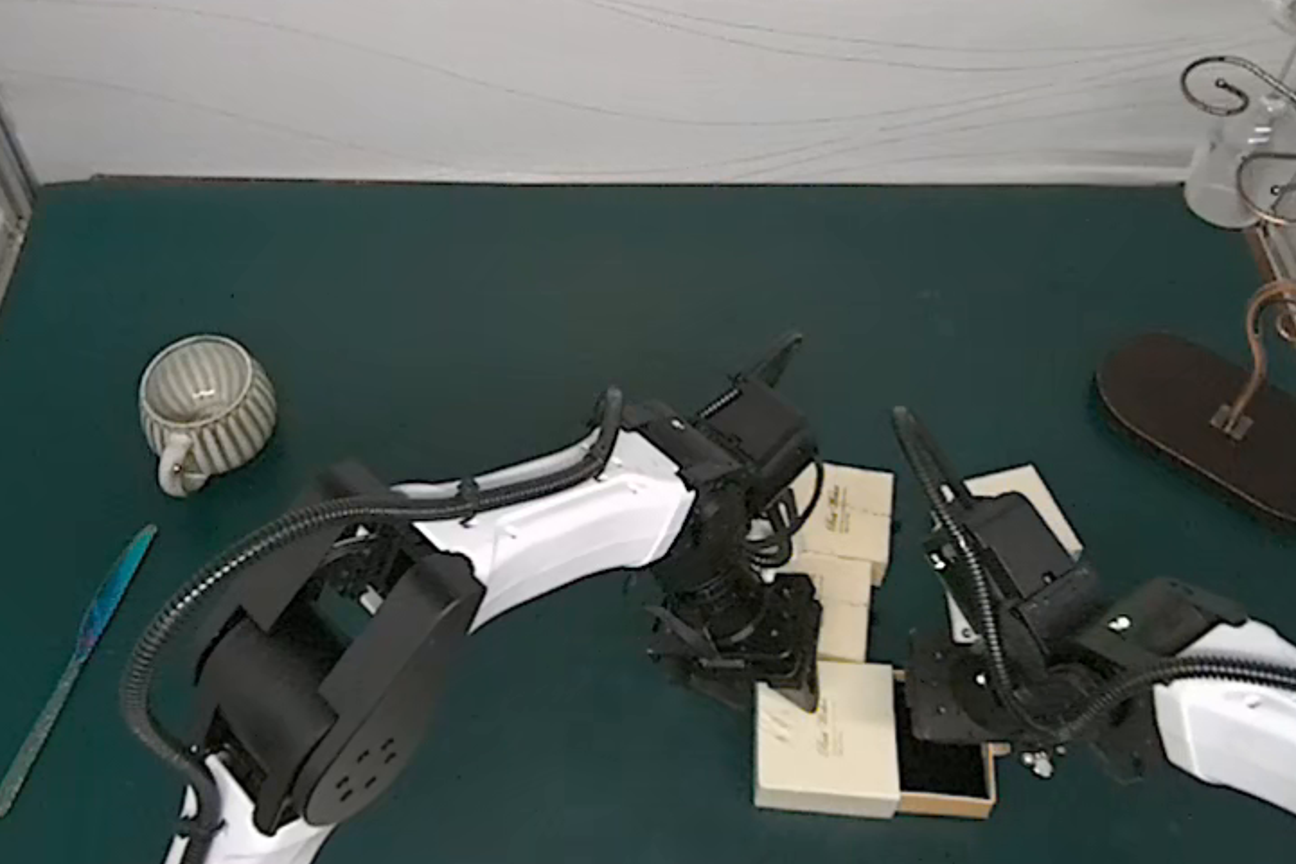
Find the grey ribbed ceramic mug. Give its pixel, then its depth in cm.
(207, 396), 107.4 cm
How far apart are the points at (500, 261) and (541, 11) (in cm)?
22.9
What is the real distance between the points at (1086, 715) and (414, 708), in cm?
31.8
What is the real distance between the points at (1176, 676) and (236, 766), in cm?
41.9
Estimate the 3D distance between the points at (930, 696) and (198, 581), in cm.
48.2
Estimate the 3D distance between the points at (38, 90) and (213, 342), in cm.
32.9
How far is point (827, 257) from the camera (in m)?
1.205
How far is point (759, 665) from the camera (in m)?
0.810
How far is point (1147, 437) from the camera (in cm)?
105.0
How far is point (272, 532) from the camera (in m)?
0.482
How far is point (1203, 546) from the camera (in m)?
1.000
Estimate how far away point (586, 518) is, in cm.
63.6
